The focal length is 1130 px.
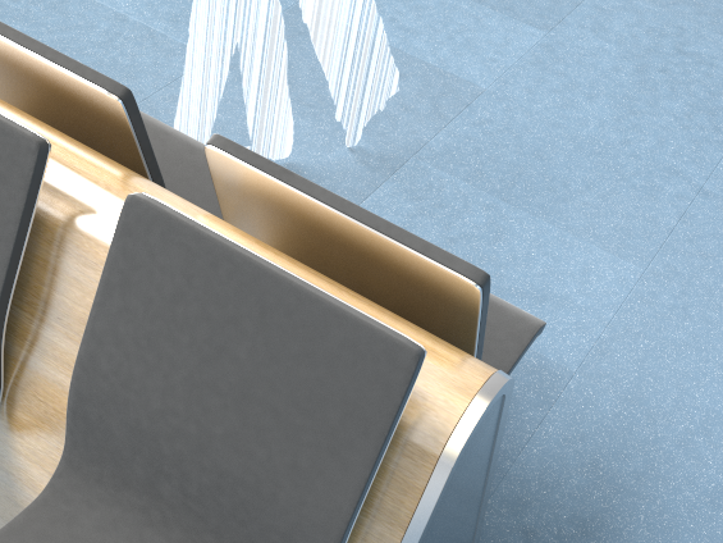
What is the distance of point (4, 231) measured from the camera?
1.71 meters

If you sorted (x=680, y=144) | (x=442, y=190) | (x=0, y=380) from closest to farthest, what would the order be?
(x=0, y=380) → (x=442, y=190) → (x=680, y=144)

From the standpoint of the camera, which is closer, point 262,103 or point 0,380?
point 0,380

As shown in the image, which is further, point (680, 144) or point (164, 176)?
point (680, 144)

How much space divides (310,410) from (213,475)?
21cm

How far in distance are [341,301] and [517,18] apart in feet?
9.10

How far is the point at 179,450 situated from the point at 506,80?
238cm

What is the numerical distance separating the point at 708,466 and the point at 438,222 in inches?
38.0

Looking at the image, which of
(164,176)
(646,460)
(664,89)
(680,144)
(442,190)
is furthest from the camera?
(664,89)

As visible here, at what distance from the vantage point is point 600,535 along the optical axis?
2428 mm

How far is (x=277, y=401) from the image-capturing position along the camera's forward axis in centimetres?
157

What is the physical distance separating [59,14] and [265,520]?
2443mm

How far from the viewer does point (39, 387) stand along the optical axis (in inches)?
72.8

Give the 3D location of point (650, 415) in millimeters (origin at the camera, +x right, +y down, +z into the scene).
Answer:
(684, 341, 2719)

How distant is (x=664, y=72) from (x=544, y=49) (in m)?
0.42

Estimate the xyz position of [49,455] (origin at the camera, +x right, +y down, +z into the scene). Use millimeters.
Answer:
(-523, 308, 1875)

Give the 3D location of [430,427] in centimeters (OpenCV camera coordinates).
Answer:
(9, 21, 156)

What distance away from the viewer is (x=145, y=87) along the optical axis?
11.1ft

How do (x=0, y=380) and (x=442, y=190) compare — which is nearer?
(x=0, y=380)

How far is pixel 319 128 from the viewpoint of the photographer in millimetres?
3367

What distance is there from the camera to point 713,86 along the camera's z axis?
3.93m

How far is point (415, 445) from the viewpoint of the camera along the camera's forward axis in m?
1.57

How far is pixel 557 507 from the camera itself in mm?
2464
